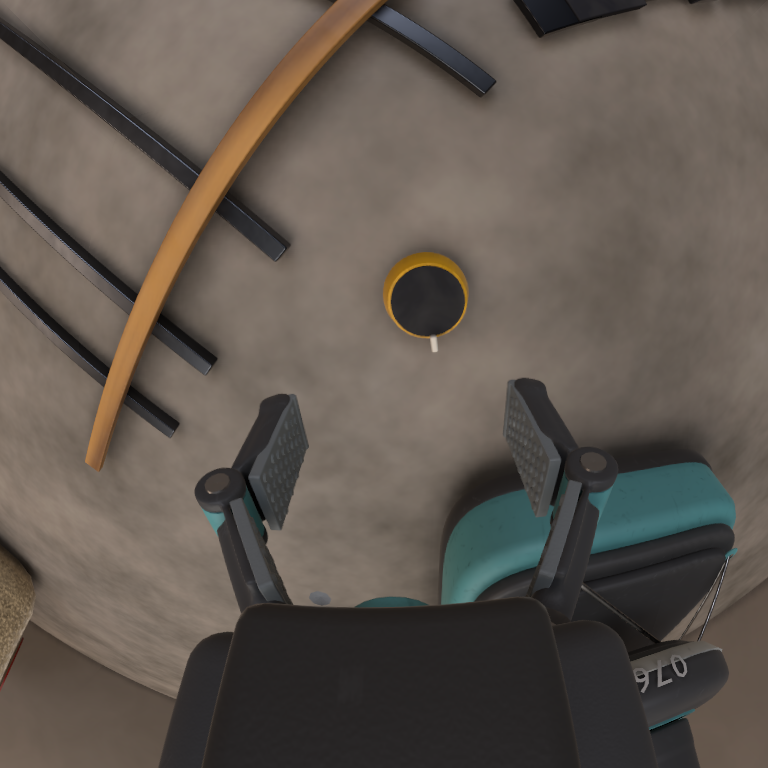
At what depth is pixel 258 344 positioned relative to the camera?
1.265 ft

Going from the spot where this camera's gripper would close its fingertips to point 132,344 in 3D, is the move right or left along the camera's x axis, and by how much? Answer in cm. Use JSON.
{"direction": "left", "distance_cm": 27.3}

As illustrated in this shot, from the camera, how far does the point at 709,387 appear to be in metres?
0.398

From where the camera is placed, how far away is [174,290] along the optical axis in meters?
0.355

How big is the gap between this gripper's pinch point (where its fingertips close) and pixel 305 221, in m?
0.259

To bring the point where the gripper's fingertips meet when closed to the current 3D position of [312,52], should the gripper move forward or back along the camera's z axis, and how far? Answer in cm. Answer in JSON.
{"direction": "forward", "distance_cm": 8.6}

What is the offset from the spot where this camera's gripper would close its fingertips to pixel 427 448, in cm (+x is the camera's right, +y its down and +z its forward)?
(4.4, 6.0, 31.3)

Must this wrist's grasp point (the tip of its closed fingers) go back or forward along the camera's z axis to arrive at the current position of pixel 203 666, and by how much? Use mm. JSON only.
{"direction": "back", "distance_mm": 92}

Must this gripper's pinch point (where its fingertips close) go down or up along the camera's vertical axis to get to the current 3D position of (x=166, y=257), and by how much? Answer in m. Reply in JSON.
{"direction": "up", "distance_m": 0.131}

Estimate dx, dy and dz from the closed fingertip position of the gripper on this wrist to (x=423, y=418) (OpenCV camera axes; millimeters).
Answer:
(37, 23, 292)

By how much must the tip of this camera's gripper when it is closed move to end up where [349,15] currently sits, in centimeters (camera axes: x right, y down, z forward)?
(-3.4, -29.9, 6.9)

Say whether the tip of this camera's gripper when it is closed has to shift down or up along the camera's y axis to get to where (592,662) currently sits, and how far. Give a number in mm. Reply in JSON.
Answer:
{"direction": "down", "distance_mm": 24}

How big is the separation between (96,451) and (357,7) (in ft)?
1.930

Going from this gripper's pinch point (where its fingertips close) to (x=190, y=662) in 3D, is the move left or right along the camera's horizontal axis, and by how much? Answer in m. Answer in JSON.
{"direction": "left", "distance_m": 0.037}

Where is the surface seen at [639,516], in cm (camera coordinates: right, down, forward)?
(27.4, 14.2, 33.9)

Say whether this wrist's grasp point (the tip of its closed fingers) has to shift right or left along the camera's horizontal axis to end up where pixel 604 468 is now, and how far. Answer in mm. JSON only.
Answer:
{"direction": "right", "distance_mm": 50}

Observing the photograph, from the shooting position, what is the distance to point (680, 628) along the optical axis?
86.8 cm

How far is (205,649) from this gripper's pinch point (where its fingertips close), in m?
0.099
